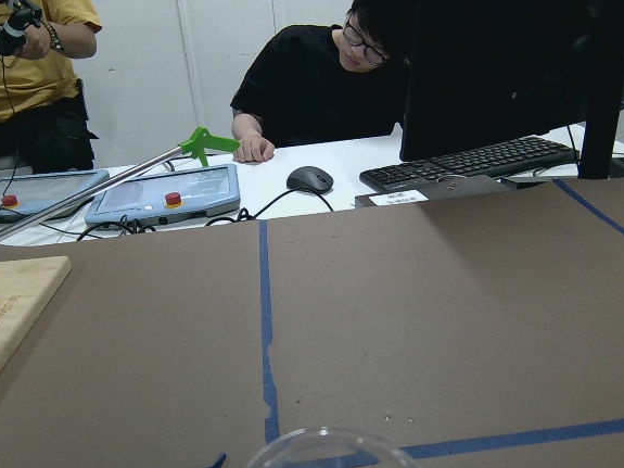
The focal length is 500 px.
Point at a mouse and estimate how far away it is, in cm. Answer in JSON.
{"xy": [309, 178], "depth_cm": 101.8}
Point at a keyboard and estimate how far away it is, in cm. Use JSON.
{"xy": [532, 152], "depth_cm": 105.2}
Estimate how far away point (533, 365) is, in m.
0.39
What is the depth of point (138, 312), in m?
0.51
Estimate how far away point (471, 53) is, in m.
0.67
